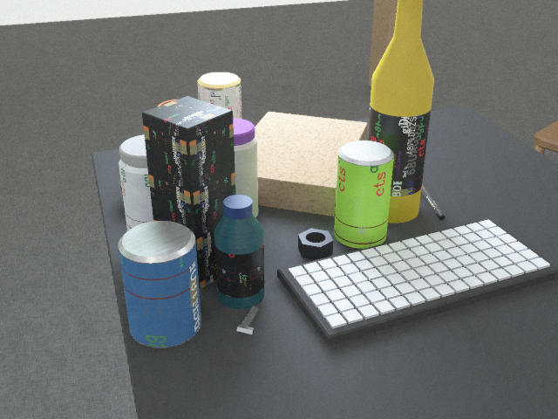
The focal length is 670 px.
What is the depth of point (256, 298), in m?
0.731
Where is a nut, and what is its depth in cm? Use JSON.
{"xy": [315, 243], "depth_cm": 80.5}
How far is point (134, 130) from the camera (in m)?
3.162
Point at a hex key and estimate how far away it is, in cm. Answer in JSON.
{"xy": [247, 322], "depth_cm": 69.8}
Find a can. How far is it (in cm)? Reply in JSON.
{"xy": [160, 283], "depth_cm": 63.0}
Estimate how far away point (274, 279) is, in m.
0.776
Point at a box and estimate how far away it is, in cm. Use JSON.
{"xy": [191, 170], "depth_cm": 68.4}
